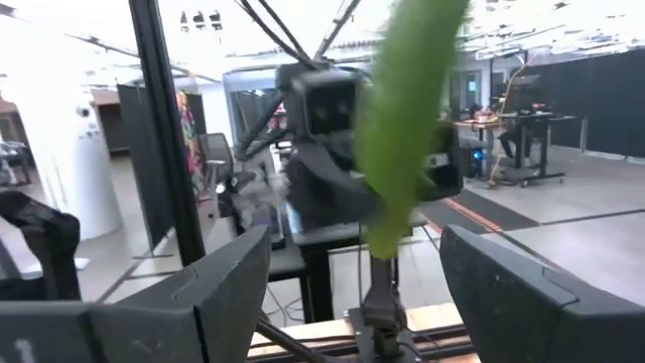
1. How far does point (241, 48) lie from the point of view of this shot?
479 cm
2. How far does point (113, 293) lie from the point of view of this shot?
257 cm
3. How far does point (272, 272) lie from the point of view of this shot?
109 cm
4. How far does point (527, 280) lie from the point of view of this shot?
7 cm
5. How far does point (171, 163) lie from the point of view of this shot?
53 cm
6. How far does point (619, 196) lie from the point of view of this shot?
389 cm
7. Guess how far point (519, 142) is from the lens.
490 cm
